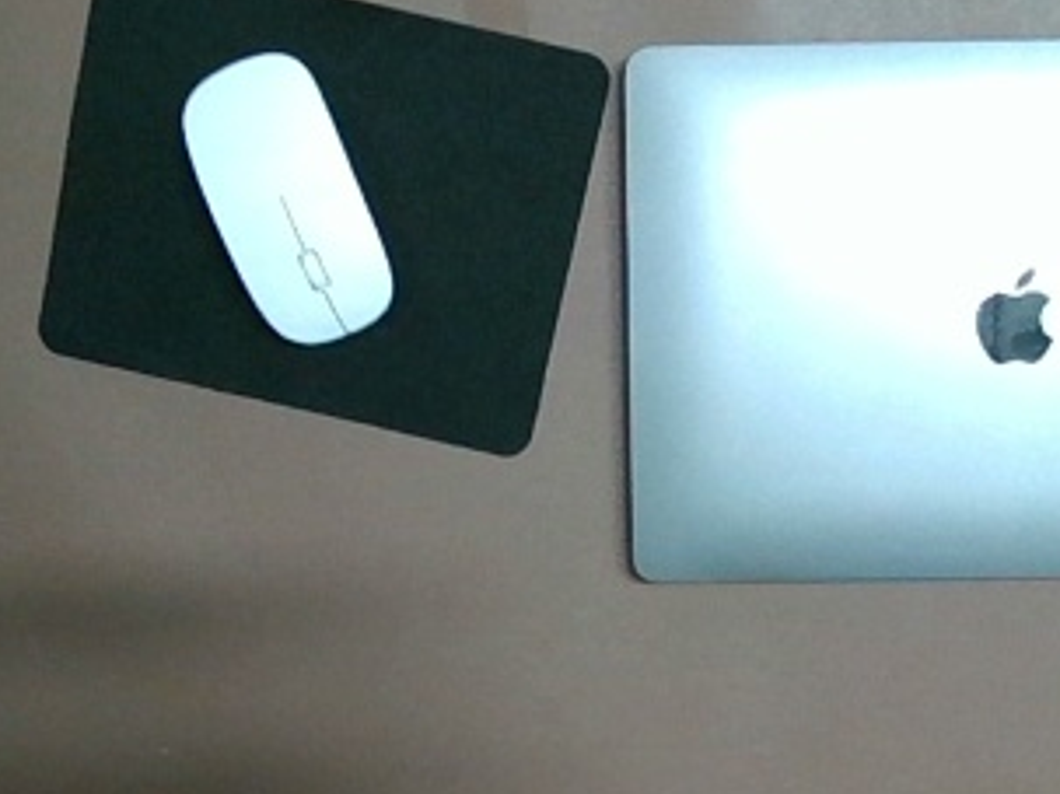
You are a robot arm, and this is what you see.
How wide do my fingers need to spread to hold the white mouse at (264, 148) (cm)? 5.5 centimeters wide.
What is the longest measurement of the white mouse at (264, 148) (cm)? My estimate is 11.1 centimeters.
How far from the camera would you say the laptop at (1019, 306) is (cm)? The depth is 53.7 centimeters.
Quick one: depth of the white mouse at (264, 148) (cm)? About 51.7 centimeters.
